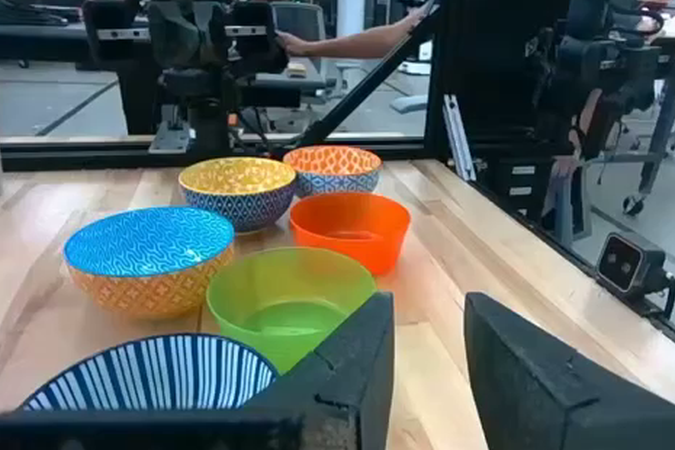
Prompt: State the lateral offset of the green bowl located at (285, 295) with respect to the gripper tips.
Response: left: 97 mm

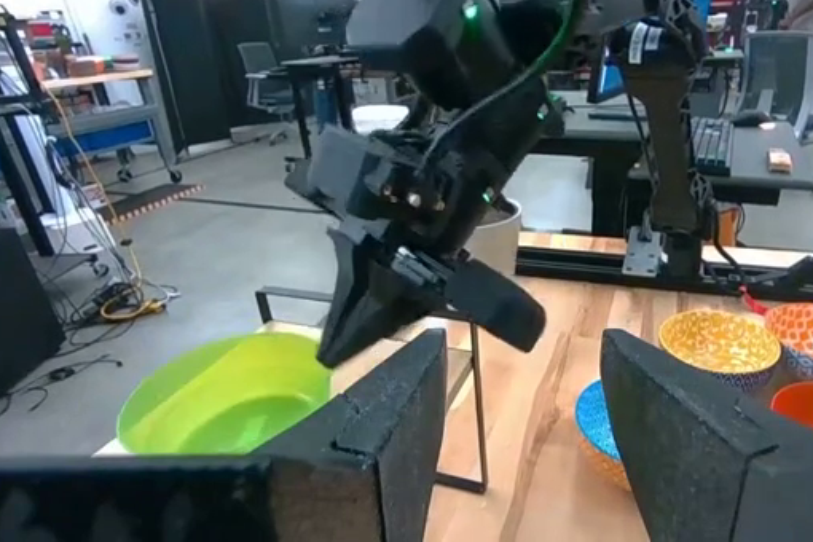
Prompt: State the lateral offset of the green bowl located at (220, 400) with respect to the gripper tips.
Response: left: 182 mm

